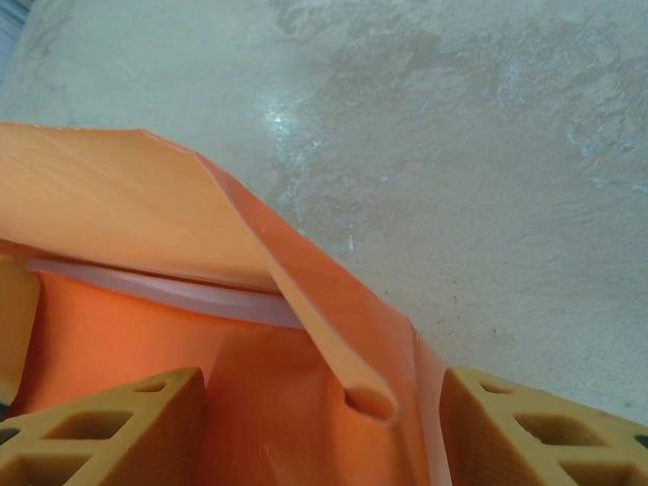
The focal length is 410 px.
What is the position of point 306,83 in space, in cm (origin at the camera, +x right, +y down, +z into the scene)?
(-1.3, -12.3, 31.1)

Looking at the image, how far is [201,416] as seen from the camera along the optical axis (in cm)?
9.3

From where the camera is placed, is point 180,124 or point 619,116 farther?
point 180,124

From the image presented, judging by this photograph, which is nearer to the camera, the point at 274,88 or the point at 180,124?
the point at 274,88

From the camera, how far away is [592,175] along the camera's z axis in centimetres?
20.8

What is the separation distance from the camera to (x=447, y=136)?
24.8 centimetres

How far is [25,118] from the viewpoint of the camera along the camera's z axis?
49.7 centimetres

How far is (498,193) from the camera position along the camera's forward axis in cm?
22.6

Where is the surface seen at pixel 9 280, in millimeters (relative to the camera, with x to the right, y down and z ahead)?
(-91, 11, 116)

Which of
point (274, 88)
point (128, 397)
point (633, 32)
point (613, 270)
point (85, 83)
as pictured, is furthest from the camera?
point (85, 83)

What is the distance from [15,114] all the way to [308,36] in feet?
1.393

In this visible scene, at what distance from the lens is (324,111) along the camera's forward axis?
0.295 metres

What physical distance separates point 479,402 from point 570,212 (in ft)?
0.563

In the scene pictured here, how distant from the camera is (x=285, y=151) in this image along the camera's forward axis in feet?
0.988

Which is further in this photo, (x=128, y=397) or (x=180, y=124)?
(x=180, y=124)

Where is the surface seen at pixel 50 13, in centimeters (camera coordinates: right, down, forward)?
(-37.7, -31.5, 55.1)

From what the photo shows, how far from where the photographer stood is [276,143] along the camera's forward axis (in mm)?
307

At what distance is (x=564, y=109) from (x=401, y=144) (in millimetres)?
92

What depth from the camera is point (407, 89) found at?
27.0cm

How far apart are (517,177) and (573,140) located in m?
0.034

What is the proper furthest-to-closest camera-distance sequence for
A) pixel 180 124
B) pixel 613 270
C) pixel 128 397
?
pixel 180 124
pixel 613 270
pixel 128 397

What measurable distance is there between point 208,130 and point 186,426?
301mm

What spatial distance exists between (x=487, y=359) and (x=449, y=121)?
0.465ft
